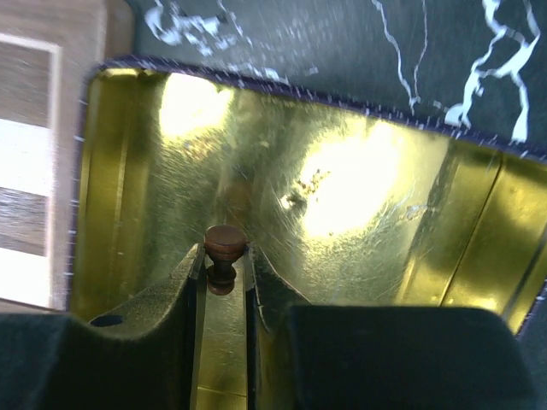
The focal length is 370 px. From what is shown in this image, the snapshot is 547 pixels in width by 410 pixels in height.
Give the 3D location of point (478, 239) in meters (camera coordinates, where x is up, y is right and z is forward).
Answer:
(-0.016, 0.095, 0.180)

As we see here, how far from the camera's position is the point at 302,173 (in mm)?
174

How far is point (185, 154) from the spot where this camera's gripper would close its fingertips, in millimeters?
52

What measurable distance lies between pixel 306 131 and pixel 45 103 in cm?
11.0

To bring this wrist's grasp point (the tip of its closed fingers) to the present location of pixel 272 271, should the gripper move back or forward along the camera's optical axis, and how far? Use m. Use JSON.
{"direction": "back", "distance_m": 0.037}

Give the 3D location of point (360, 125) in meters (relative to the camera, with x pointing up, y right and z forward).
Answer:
(0.035, 0.038, 0.168)

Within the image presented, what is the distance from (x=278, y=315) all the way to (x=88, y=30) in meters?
0.13

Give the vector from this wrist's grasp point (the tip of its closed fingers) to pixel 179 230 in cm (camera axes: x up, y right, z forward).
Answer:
(0.7, -2.7, 3.2)

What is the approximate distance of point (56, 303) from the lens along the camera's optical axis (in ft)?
0.55

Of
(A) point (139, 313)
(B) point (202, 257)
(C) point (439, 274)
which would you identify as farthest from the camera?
(C) point (439, 274)

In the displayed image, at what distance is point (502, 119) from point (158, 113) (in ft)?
0.50

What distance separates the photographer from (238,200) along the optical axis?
17.7cm

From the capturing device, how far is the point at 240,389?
0.21 metres

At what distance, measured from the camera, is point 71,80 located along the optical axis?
0.14 m

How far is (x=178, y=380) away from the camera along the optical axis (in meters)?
0.07

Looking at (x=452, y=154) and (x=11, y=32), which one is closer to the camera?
(x=11, y=32)

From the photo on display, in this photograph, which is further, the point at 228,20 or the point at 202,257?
the point at 228,20

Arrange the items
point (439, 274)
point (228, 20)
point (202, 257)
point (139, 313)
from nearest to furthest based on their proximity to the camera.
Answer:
point (139, 313)
point (202, 257)
point (228, 20)
point (439, 274)

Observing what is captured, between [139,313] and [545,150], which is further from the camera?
[545,150]

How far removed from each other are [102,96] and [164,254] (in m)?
0.09

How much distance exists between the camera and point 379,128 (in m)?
0.17

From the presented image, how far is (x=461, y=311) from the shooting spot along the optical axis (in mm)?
35

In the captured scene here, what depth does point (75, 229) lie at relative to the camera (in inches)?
5.09

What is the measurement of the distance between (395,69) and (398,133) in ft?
0.09

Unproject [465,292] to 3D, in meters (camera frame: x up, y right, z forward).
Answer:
(-0.042, 0.092, 0.185)

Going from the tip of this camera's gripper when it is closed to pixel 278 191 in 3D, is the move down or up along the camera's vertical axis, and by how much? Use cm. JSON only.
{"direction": "up", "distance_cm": 2.5}

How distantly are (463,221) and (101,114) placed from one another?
165 millimetres
